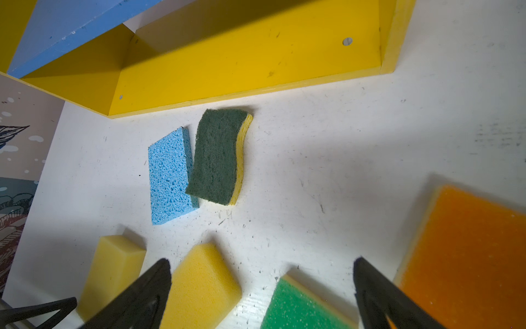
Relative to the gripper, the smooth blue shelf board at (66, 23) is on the left.
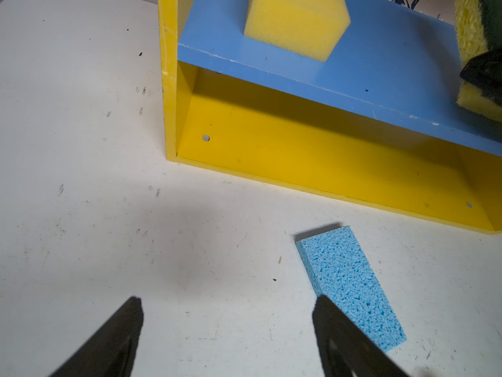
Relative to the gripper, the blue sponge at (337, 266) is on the right.
